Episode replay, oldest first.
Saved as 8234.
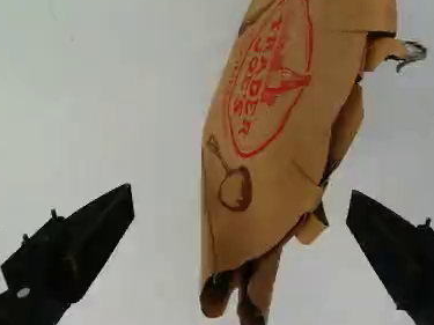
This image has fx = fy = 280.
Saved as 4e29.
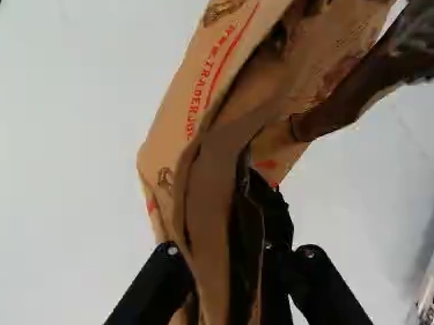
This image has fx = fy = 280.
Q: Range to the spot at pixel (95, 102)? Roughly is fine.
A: 26 in
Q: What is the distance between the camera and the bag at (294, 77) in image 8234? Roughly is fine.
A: 9 in
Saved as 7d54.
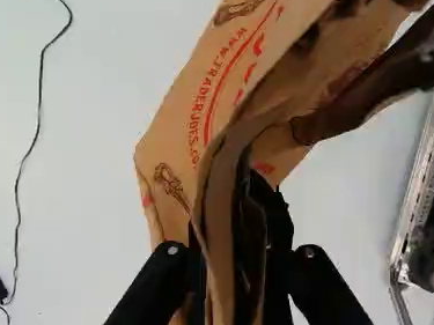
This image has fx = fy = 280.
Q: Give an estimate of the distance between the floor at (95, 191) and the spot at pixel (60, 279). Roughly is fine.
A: 18 in
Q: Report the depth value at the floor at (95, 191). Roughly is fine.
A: 40 in
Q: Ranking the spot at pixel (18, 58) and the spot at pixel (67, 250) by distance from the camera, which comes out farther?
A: The spot at pixel (67, 250)
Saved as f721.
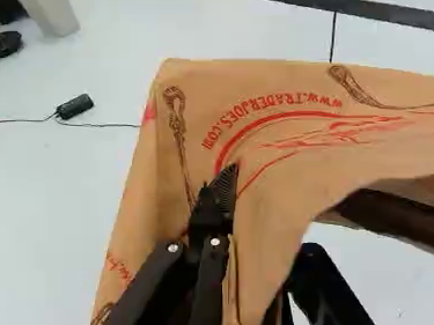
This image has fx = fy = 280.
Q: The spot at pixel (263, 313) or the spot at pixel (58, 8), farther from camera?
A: The spot at pixel (58, 8)
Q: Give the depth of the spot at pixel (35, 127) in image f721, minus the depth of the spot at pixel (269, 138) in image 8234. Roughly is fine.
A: 51 in
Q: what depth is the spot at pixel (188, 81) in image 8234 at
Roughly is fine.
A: 20 in
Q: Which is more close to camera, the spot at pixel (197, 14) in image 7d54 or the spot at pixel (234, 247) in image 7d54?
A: The spot at pixel (234, 247) in image 7d54
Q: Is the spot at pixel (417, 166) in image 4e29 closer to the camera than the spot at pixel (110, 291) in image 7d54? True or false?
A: True
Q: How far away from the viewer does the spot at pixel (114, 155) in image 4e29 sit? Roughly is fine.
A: 27 in
